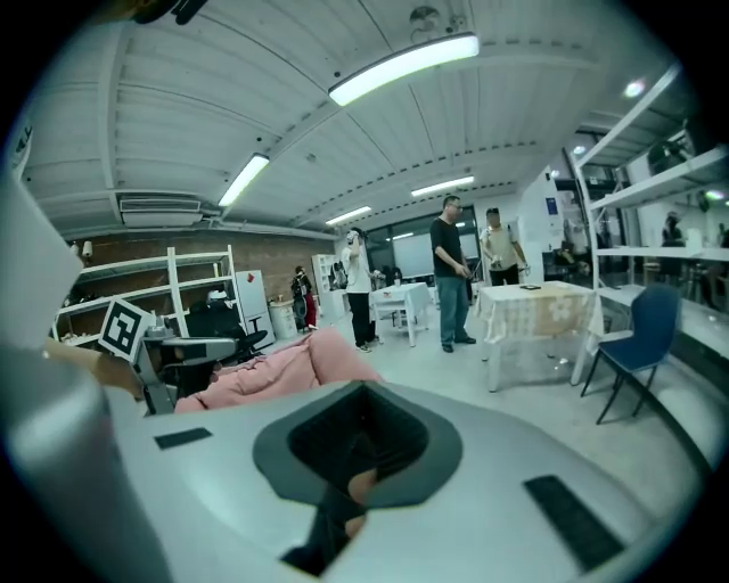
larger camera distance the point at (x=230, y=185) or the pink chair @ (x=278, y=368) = The point at (x=230, y=185)
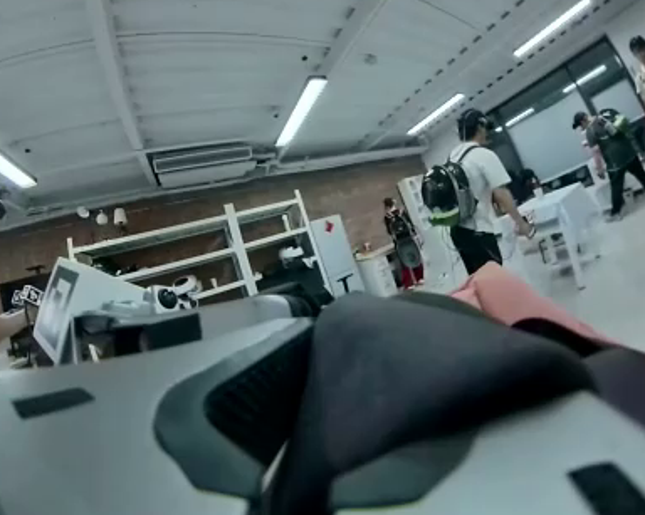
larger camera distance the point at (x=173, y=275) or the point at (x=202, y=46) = The point at (x=173, y=275)
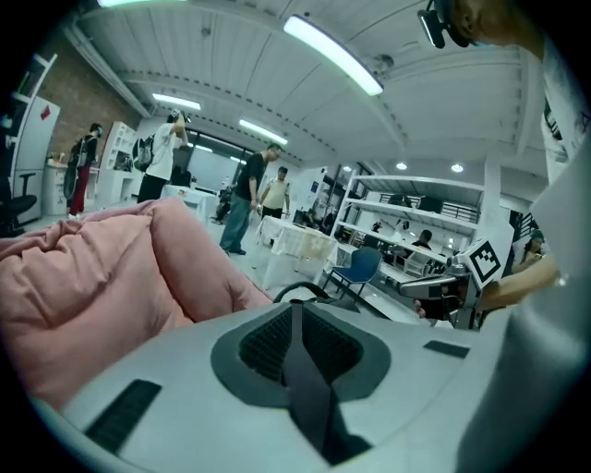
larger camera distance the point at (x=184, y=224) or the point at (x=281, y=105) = The point at (x=281, y=105)
